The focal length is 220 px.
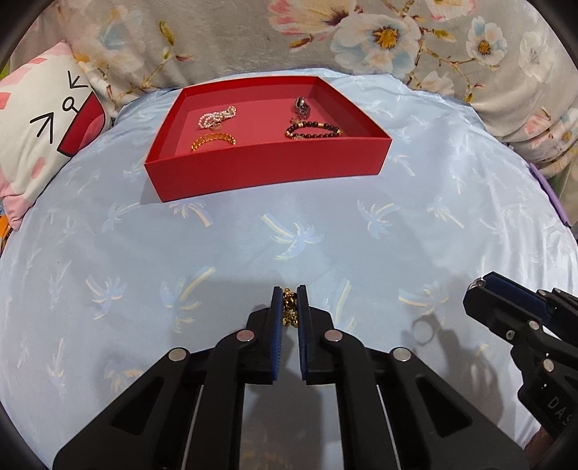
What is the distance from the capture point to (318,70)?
1.328 feet

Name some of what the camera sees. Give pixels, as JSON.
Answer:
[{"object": "gold bead chain", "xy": [289, 311]}]

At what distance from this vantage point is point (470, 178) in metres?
0.257

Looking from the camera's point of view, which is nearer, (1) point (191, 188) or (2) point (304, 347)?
(2) point (304, 347)

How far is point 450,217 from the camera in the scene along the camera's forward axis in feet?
0.663

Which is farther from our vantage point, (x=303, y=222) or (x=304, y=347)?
(x=303, y=222)

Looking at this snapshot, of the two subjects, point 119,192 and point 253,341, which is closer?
point 253,341

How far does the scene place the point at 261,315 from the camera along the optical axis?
0.317 feet

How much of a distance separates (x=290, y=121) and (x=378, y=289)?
262 mm

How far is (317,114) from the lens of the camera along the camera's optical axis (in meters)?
0.321

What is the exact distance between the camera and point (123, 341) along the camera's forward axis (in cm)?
11.3

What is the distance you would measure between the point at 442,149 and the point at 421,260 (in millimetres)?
247

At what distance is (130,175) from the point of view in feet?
0.734

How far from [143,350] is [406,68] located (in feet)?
2.291

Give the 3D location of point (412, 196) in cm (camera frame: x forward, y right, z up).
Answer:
(21.7, 13.6, 4.2)

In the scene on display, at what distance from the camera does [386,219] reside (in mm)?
194

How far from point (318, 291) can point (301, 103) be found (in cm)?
29.2

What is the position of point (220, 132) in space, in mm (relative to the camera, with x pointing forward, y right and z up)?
(276, -95, 142)
